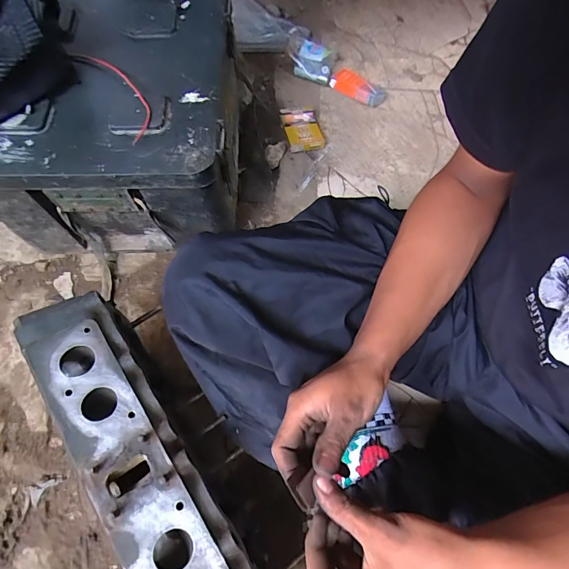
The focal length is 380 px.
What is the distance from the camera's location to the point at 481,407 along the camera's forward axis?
1.430ft

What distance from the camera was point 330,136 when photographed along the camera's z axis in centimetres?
76.6

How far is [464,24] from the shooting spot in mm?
882

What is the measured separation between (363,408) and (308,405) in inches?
1.90

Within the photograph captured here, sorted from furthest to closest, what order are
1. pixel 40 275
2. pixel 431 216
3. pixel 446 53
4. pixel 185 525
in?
1. pixel 446 53
2. pixel 40 275
3. pixel 431 216
4. pixel 185 525

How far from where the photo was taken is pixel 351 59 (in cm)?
84.2

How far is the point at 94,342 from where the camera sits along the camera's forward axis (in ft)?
1.375

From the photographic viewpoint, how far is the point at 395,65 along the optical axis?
0.840 metres

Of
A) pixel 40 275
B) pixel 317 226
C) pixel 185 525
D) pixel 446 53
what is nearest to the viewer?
pixel 185 525

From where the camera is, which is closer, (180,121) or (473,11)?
(180,121)

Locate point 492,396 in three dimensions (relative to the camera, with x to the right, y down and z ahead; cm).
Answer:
(22.9, 12.4, 41.7)

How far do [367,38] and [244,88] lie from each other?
326 mm

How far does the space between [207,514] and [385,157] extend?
66.2 cm

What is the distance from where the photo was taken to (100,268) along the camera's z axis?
2.163 ft

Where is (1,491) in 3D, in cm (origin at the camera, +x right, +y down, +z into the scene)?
(-38.8, 28.4, 52.0)

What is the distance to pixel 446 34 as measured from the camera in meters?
0.863

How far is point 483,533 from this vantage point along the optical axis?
0.916 feet

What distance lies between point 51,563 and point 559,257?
2.197ft

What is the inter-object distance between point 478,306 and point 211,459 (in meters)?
0.386

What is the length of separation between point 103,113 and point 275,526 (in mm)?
597

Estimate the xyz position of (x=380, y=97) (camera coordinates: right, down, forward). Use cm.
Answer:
(19.6, -38.3, 77.4)

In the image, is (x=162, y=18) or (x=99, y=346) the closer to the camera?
(x=99, y=346)
